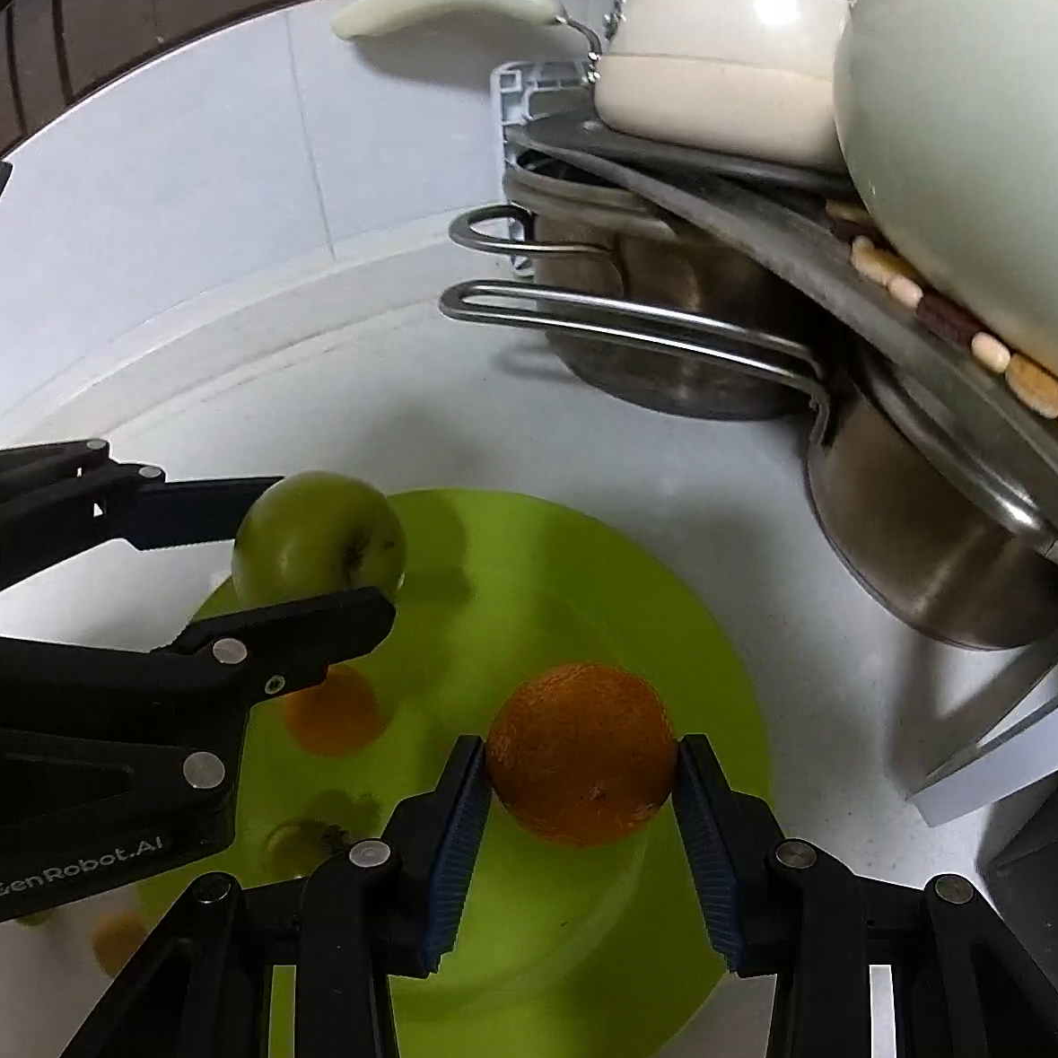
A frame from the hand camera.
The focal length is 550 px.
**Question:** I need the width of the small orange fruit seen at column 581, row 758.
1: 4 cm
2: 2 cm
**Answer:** 1

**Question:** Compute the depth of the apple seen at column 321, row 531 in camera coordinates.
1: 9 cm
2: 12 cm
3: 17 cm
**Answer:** 2

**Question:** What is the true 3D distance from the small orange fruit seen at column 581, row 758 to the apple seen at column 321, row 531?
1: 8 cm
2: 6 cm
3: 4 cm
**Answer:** 1

